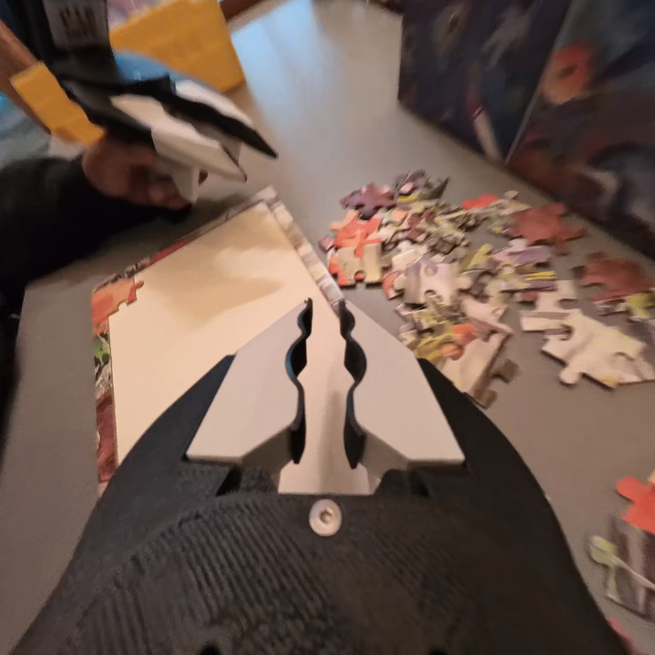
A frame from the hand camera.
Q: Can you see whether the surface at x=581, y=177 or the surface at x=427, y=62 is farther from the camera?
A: the surface at x=427, y=62
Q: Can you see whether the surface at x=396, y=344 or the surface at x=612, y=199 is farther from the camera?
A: the surface at x=612, y=199
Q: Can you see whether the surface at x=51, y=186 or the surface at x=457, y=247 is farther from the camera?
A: the surface at x=51, y=186
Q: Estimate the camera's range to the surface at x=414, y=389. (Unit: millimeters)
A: 82 millimeters
